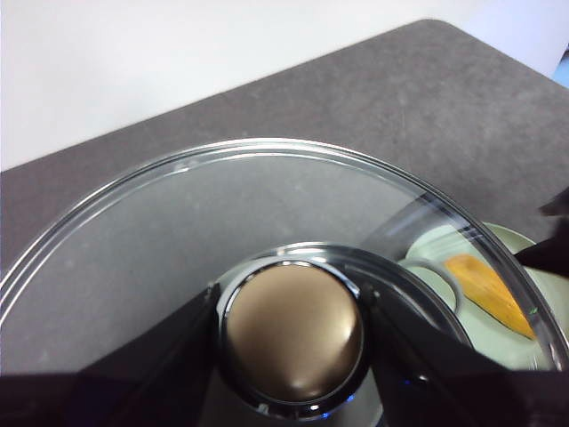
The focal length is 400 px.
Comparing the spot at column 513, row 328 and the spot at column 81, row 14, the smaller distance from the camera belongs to the spot at column 513, row 328.
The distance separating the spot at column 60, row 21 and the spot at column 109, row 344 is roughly 42 cm.
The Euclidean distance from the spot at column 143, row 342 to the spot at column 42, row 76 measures 61 cm.
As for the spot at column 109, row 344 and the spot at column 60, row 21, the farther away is the spot at column 60, row 21.
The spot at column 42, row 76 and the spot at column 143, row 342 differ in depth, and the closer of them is the spot at column 143, row 342.
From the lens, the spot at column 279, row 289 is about 11 cm away.
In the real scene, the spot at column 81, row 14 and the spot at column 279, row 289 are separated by 59 cm, point to point.
